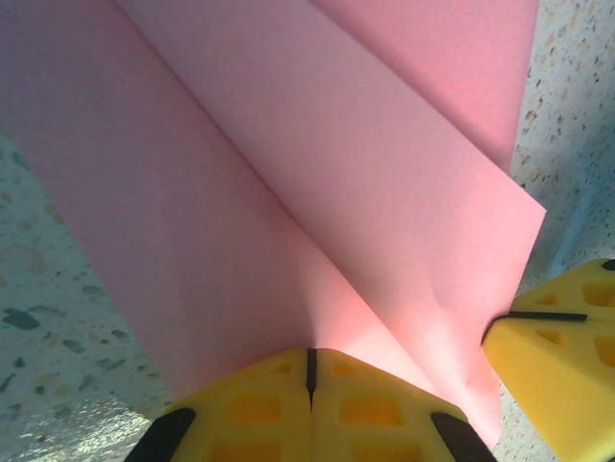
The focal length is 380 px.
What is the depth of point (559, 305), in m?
0.103
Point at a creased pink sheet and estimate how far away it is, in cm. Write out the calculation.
Position in the image: (426, 226)
Opposite edges: (302, 225), (438, 114)
Apparent size = √((438 − 302)² + (225 − 114)²) = 176 px
True size ≈ 3.6 cm
Depth = focal length × true size ÷ apparent size = 380 × 3.6 ÷ 176 = 7.8 cm
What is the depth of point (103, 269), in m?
0.061
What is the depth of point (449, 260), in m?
0.092
